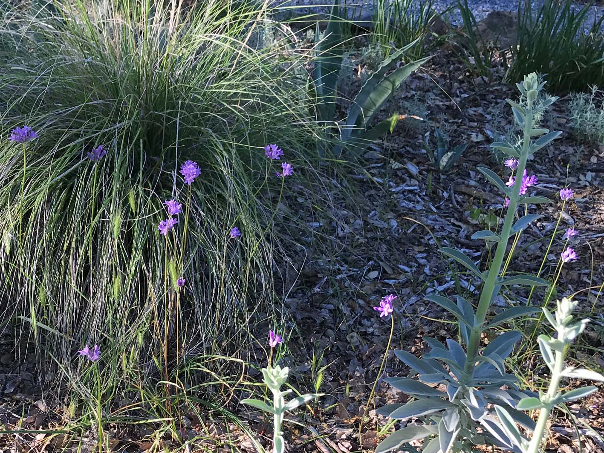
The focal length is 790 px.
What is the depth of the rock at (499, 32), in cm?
433.6
